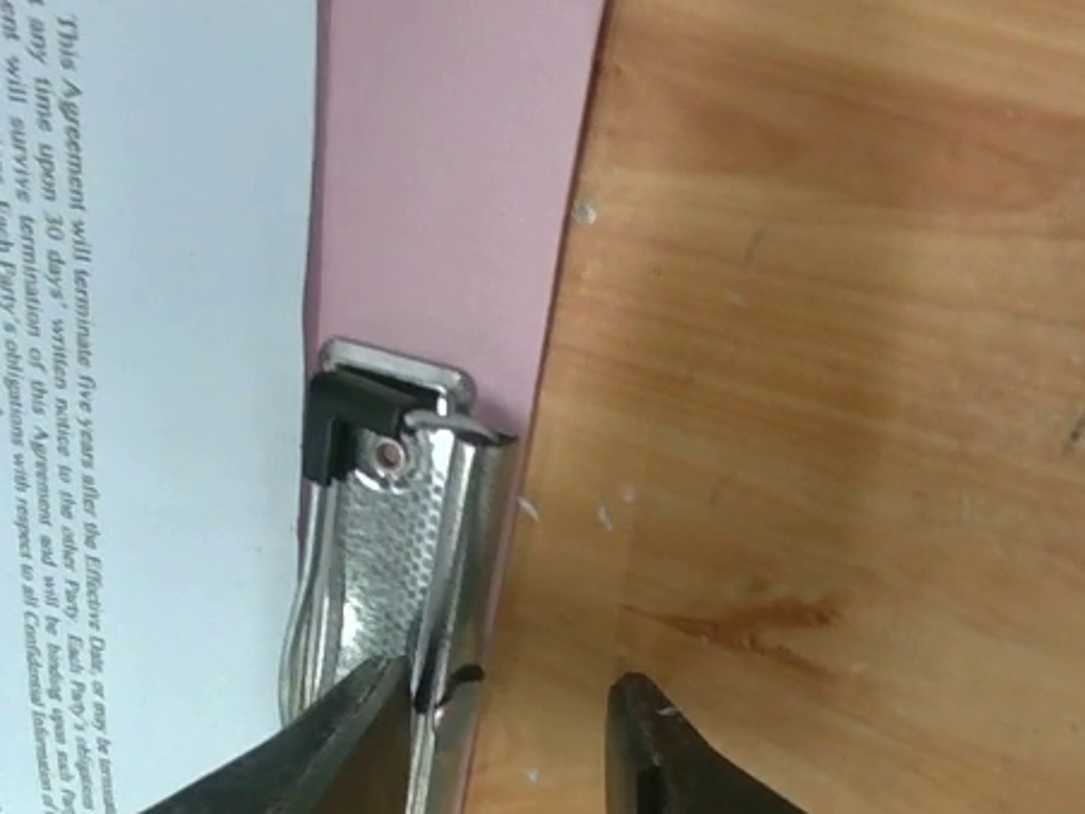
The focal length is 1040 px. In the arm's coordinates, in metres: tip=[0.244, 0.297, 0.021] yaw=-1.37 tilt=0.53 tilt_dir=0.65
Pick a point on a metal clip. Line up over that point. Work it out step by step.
Metal clip: pixel (402, 457)
Going straight down, the gripper lands at: (542, 662)
Gap right in the image ≈ -0.017 m
Gap up in the image ≈ 0.034 m
Image right, in the arm's axes = (cos(yaw), sin(yaw)) = (cos(-1.37), sin(-1.37)) = (0.199, -0.980)
Image up, in the arm's axes = (-sin(yaw), cos(yaw)) = (0.980, 0.199)
Move = gap right · image right + gap up · image up = -0.017 · (0.199, -0.980) + 0.034 · (0.980, 0.199) = (0.030, 0.023) m
Goal = tip + move = (0.244, 0.297) + (0.030, 0.023) = (0.274, 0.320) m
Distance to move = √(0.030² + 0.023²) = 0.038 m
Lined up before moving (within 0.02 m)? 0.038 ≥ 0.02, so no
